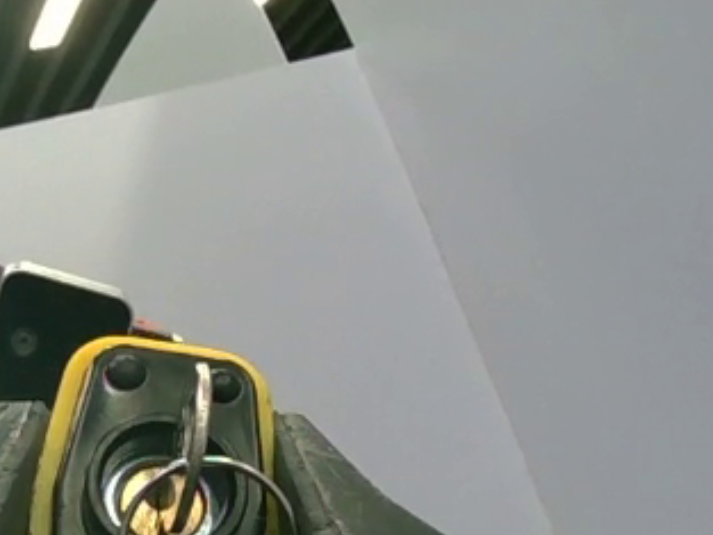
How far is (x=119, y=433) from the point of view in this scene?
0.121m

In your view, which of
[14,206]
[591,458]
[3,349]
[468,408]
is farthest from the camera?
[468,408]

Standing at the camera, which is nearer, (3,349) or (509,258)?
(3,349)

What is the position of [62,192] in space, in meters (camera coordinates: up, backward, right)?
(0.064, -0.818, -0.250)

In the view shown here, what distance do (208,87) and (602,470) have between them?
485 mm

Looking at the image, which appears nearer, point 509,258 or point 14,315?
point 14,315

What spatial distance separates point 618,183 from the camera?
0.809m

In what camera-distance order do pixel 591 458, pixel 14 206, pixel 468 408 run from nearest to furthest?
pixel 14 206, pixel 591 458, pixel 468 408

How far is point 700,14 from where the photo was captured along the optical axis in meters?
0.724

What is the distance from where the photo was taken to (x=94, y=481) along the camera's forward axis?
0.116 m

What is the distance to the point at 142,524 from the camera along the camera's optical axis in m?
0.116

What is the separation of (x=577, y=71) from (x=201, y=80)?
14.21 inches

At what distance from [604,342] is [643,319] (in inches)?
1.80

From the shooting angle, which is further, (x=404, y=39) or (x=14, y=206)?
(x=404, y=39)

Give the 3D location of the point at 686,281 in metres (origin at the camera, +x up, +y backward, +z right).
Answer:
(-0.011, -0.778, 0.236)

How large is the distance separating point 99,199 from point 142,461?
74.4 cm

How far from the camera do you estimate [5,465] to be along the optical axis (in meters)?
0.111

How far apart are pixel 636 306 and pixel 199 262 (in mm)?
356

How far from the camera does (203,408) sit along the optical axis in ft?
0.396

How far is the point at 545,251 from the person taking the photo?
884 mm

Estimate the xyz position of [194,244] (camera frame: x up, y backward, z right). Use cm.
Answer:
(2.0, -86.6, -14.4)

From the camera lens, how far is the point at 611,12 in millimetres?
781
